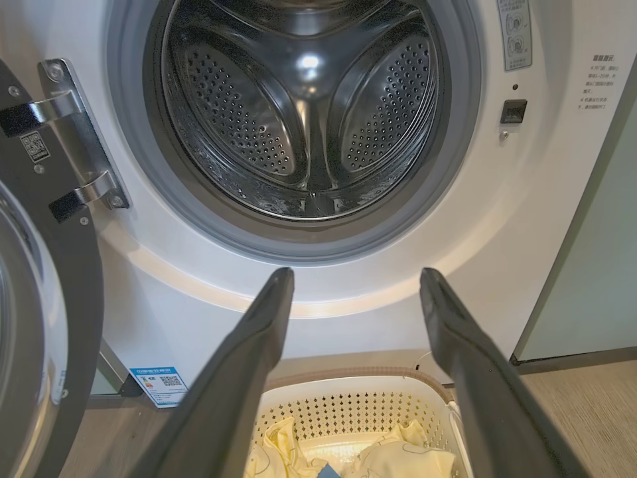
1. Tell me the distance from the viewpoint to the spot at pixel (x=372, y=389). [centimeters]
46.6
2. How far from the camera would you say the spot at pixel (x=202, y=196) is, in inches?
14.5
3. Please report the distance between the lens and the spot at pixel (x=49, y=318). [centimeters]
22.2
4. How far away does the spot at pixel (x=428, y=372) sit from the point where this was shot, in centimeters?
51.7
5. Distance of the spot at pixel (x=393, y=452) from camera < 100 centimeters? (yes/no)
Yes.
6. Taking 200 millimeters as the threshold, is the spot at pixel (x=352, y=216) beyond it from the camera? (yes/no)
Yes.
